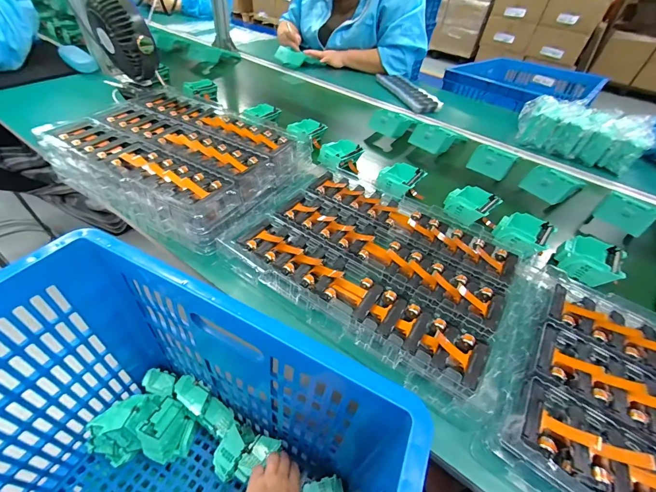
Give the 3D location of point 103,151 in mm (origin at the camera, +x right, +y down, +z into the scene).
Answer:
(-363, -153, 493)

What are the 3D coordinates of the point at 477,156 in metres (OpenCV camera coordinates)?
(0.336, -0.201, 0.685)

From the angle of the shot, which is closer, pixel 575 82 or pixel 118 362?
pixel 118 362

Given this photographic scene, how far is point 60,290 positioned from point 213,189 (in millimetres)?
231

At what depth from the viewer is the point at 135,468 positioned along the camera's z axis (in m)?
0.54

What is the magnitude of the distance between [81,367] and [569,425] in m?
0.63

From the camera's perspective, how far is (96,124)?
0.55 meters

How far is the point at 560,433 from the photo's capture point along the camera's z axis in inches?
11.24

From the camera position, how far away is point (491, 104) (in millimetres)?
1205

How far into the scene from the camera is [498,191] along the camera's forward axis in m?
0.69

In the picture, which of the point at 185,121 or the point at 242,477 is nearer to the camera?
the point at 242,477

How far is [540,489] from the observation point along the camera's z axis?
10.80 inches

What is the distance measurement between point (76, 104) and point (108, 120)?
15.57 inches

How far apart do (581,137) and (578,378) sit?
0.75m

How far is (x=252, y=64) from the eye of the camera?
3.973 ft

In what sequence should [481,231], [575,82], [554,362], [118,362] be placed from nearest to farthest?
[554,362], [481,231], [118,362], [575,82]

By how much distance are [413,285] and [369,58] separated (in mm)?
1093

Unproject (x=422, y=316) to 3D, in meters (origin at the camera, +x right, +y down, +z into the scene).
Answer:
(0.114, 0.084, 0.367)

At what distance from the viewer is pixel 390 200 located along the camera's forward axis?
0.52m

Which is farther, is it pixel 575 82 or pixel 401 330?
pixel 575 82

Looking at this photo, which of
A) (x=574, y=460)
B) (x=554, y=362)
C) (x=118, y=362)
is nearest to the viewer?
(x=574, y=460)

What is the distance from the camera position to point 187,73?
1.06 metres

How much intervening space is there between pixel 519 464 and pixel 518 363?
97mm
